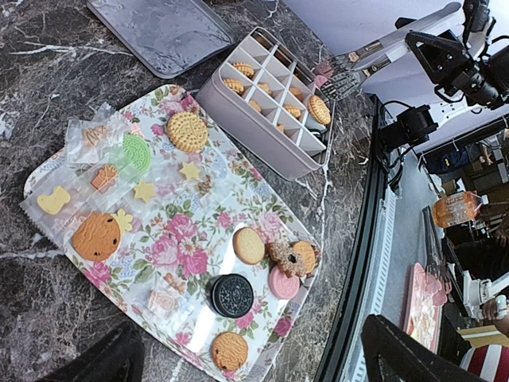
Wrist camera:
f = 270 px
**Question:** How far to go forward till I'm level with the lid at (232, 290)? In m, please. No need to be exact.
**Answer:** 0.13 metres

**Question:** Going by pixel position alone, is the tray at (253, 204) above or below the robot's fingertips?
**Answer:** above

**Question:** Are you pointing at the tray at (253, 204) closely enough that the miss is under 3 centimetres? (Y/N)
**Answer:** N

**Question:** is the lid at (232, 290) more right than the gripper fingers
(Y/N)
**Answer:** N

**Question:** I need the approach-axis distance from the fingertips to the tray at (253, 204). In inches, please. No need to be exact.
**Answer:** 9 inches

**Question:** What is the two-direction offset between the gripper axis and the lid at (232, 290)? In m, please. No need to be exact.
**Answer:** left by 0.02 metres; down by 0.11 metres

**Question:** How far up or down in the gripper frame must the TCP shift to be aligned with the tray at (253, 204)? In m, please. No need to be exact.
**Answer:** down by 0.06 metres

